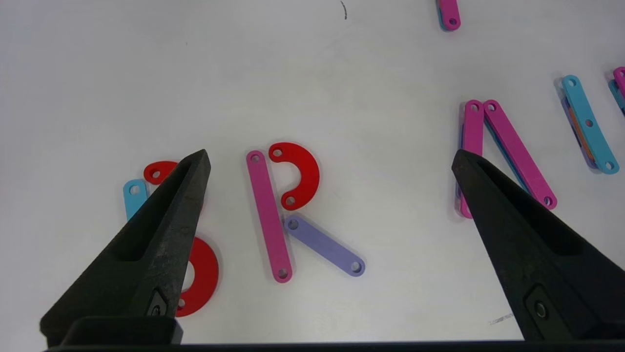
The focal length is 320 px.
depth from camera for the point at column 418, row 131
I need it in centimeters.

34.1 centimeters.

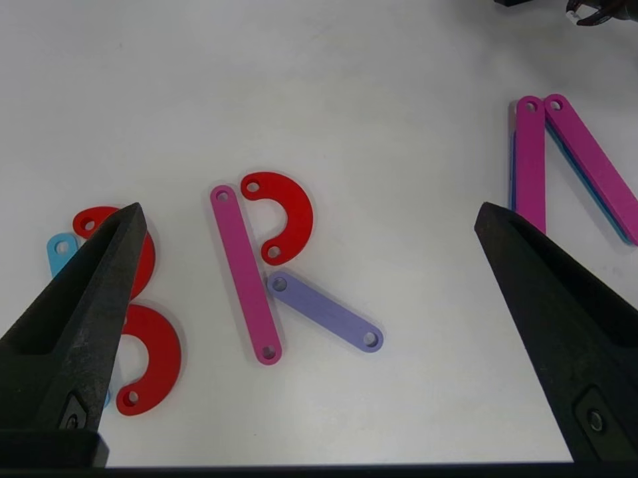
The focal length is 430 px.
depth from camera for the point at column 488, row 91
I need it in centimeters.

35.0 centimeters.

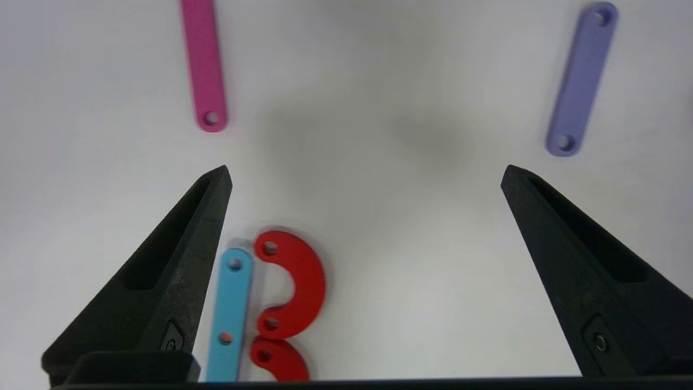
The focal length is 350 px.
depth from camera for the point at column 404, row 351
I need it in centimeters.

23.3 centimeters.

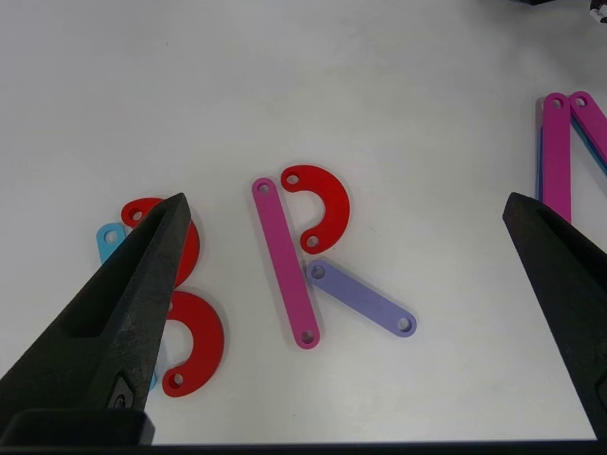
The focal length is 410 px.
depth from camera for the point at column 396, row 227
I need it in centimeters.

30.6 centimeters.

